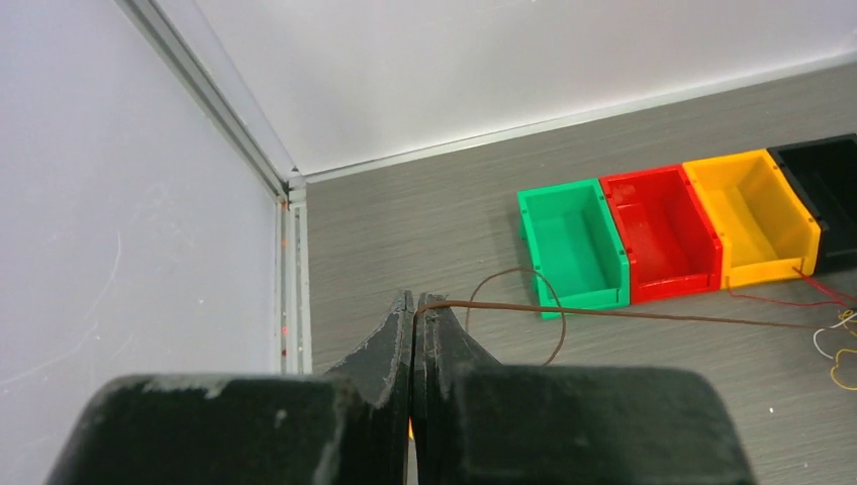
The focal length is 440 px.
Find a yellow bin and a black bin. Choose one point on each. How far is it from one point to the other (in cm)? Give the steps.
Yellow bin: at (769, 231), depth ≈ 62.9 cm
Black bin: at (817, 162), depth ≈ 64.4 cm
Difference across the image ≈ 13.3 cm
Depth difference = 64.4 - 62.9 = 1.5 cm
Distance = sqrt(difference across the image^2 + depth difference^2) = sqrt(13.3^2 + 1.5^2) = 13.4 cm
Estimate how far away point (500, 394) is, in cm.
3.3
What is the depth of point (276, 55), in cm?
62.3
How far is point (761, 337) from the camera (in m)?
0.579
